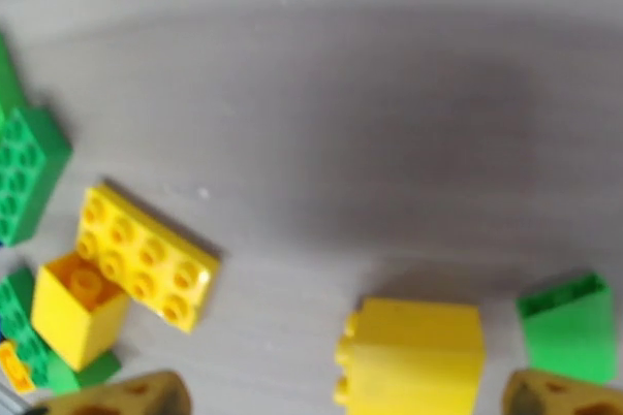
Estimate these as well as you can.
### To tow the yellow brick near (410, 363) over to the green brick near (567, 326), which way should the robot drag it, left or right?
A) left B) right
B)

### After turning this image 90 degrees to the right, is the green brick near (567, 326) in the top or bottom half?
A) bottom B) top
A)

